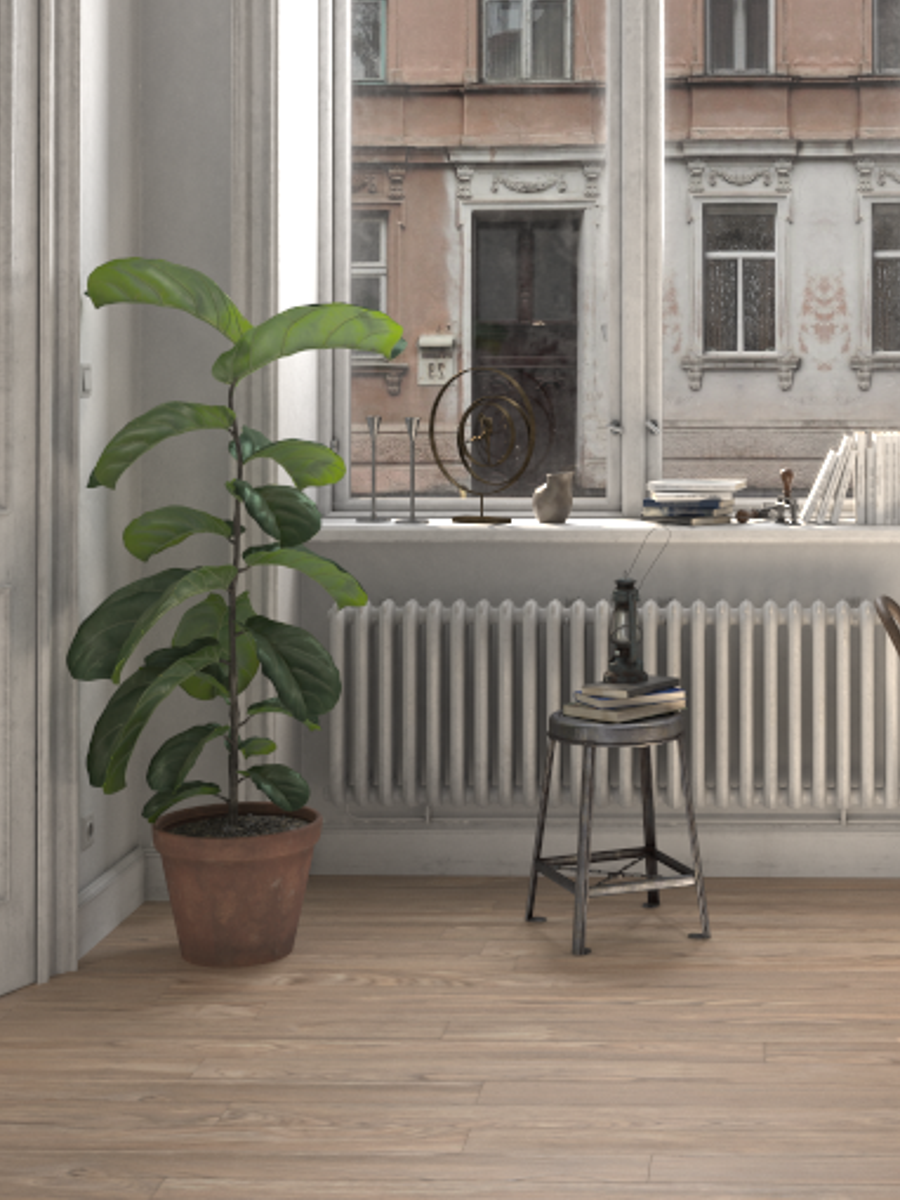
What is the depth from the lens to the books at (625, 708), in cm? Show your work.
Opposite edges: (564, 713), (687, 704)
Real size across the line of sight ≈ 30.4 cm
Size in the image = sqrt((687 - 564)^2 + (713 - 704)^2) = 123 px
Focal length ≈ 2090 px
Depth = focal length * real size / size in the image = 2090 * 30.4 / 123 = 516.6 cm
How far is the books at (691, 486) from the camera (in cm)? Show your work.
Opposite edges: (647, 488), (745, 486)
Real size across the line of sight ≈ 26.9 cm
Size in the image = sqrt((745 - 647)^2 + (488 - 486)^2) = 98 px
Depth = focal length * real size / size in the image = 2090 * 26.9 / 98 = 573.7 cm
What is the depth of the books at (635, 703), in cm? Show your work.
Opposite edges: (571, 701), (686, 697)
Real size across the line of sight ≈ 28.4 cm
Size in the image = sqrt((686 - 571)^2 + (701 - 697)^2) = 115 px
Depth = focal length * real size / size in the image = 2090 * 28.4 / 115 = 516.1 cm
